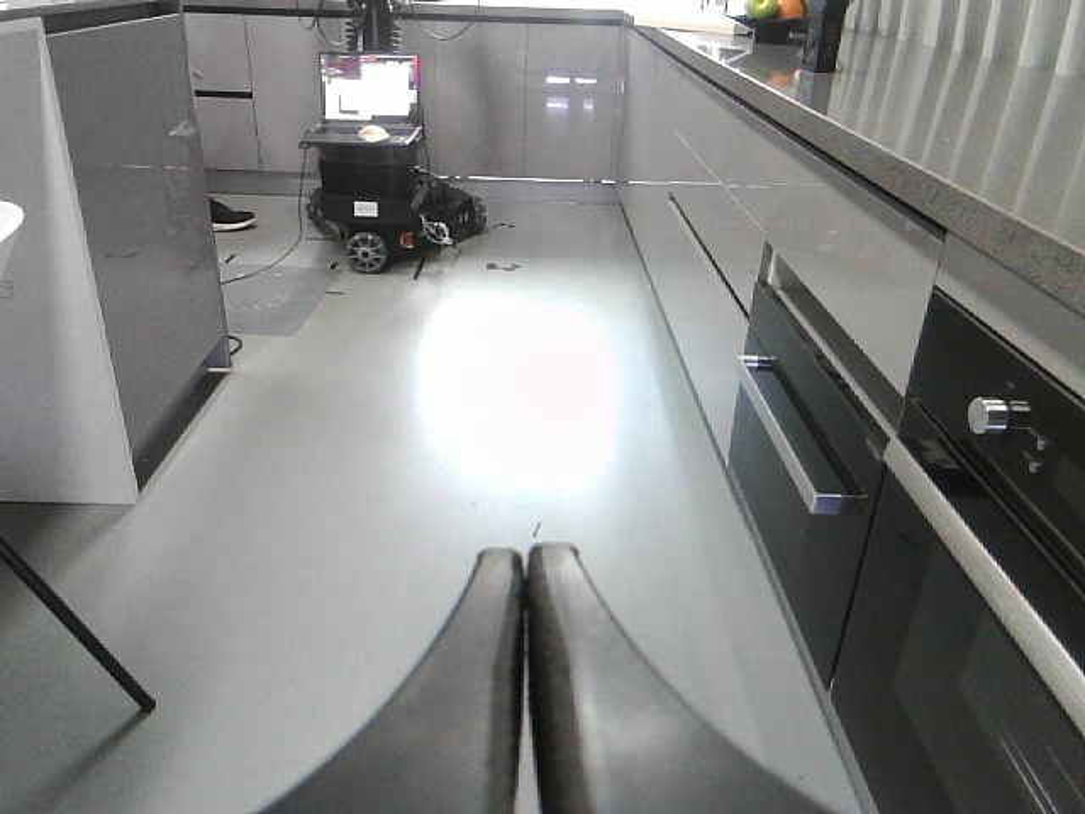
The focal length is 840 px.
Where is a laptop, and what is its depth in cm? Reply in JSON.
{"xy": [367, 89], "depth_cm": 288.9}
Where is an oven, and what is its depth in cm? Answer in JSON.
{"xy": [958, 685], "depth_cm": 80.1}
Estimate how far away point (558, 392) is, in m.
2.186
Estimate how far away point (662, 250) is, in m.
2.578
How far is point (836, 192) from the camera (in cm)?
110.8
